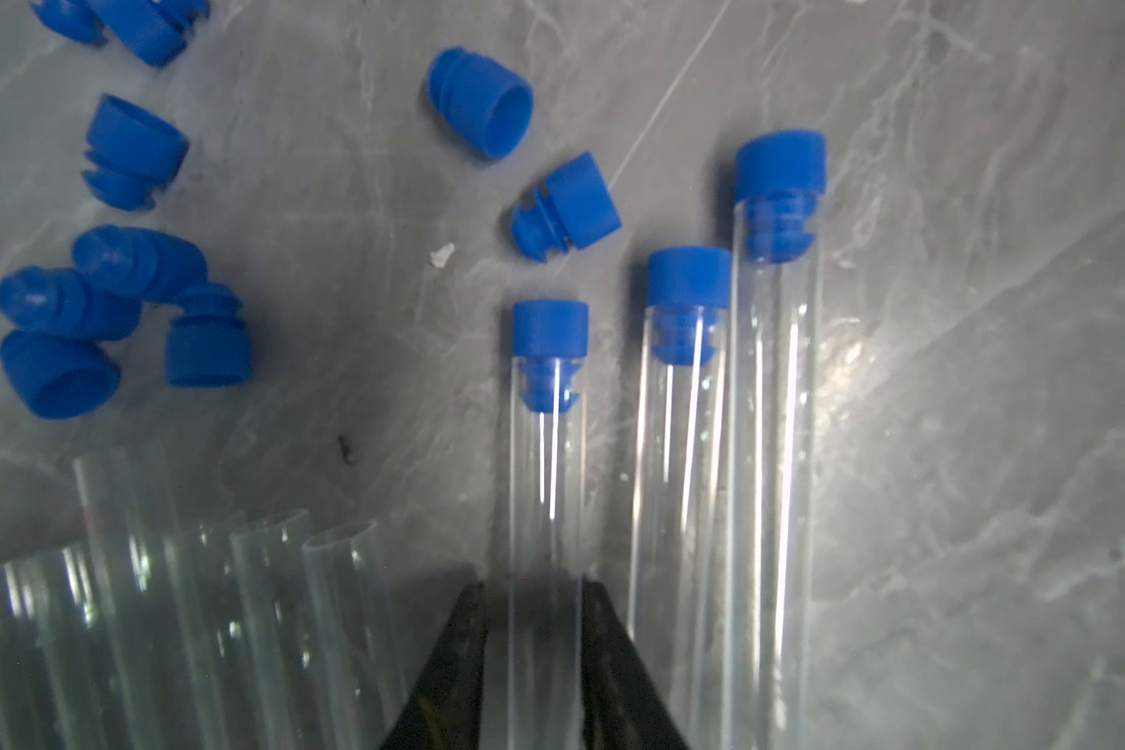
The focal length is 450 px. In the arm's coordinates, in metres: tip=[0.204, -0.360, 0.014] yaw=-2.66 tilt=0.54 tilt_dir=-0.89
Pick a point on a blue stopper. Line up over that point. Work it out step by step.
Blue stopper: at (549, 329)
Where the gripper would land: (542, 600)
Error right in the image: about 0.003 m
Error up in the image: about 0.054 m
Image right, in the arm's axes = (cos(yaw), sin(yaw)) = (cos(-2.66), sin(-2.66)) = (-0.886, -0.463)
Image up, in the arm's axes = (-sin(yaw), cos(yaw)) = (0.463, -0.886)
Move = error right * image right + error up * image up = 0.003 * (-0.886, -0.463) + 0.054 * (0.463, -0.886) = (0.022, -0.049) m
Target = tip + move = (0.204, -0.360) + (0.022, -0.049) = (0.226, -0.409) m
Distance to move = sqrt(0.022^2 + (-0.049)^2) = 0.054 m
Lined up to begin with (within 0.02 m)? 0.054 >= 0.02, so no
